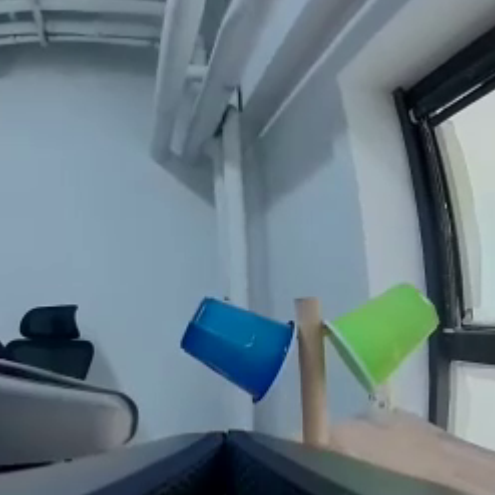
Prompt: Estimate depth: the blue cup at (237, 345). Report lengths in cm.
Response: It's about 22.1 cm away.

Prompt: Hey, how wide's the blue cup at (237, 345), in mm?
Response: 76 mm or so.

